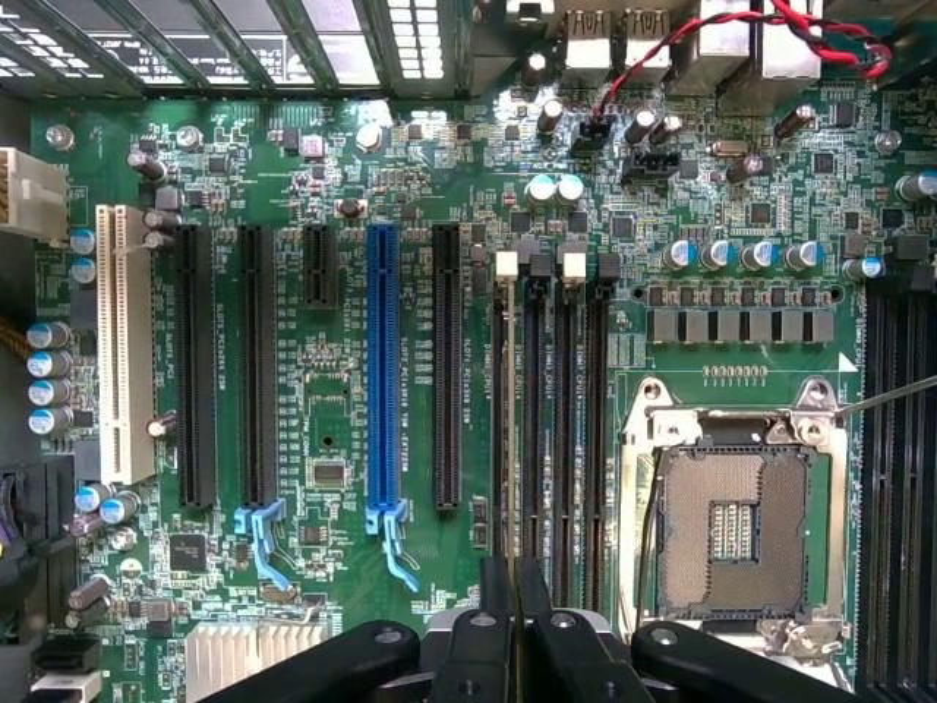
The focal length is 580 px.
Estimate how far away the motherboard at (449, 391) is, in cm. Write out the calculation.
True size: about 27.1 cm
Endpoints: (40, 405), (861, 377)
Size in pixels = sqrt((861 - 40)^2 + (405 - 377)^2) = 821 px
Depth = focal length * true size / size in pixels = 580 * 27.1 / 821 = 19.1 cm
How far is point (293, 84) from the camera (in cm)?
18.2
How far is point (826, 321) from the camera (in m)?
0.187
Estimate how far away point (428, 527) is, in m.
0.193
